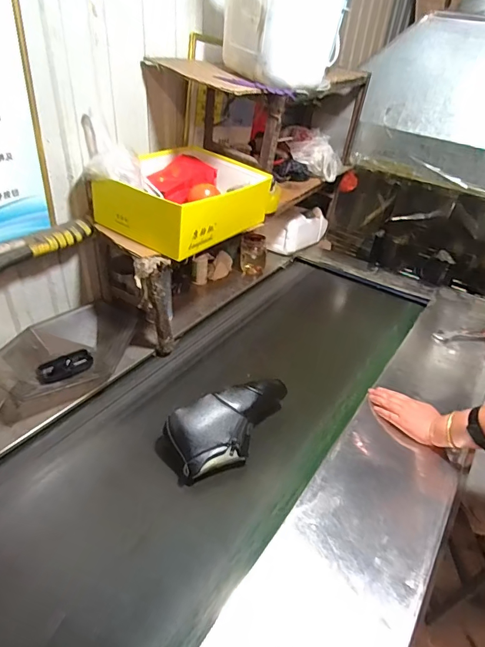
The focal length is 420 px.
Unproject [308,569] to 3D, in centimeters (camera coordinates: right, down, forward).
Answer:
(10.3, 38.2, 65.9)

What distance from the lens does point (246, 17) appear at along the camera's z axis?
0.882 m

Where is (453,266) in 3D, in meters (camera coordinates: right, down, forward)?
(0.831, -0.224, 1.669)

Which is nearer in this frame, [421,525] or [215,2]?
[421,525]

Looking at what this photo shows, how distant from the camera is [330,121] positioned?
1588mm

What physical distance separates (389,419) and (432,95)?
3.506ft

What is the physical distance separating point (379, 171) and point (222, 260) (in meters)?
0.677

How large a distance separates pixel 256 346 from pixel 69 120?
28.05 inches

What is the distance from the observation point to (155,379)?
1064mm

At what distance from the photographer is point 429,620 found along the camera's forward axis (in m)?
1.328

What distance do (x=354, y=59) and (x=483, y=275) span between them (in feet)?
3.625

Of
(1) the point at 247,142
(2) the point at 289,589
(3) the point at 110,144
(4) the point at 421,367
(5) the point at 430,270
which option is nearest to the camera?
(2) the point at 289,589

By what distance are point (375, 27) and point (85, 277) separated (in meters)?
1.712

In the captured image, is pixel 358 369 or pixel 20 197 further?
pixel 358 369

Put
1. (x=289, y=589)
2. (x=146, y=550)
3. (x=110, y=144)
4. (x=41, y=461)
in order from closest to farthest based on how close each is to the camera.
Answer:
(x=289, y=589), (x=146, y=550), (x=41, y=461), (x=110, y=144)

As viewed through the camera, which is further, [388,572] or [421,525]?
[421,525]

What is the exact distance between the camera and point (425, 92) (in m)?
1.365

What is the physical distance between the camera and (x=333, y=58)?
3.847 feet

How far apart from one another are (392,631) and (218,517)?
1.039 feet

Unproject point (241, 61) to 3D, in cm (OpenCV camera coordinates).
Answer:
(-0.2, -60.2, 97.5)

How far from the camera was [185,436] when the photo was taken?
832 millimetres

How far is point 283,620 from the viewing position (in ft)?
1.961

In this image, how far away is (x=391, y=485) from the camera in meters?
0.824
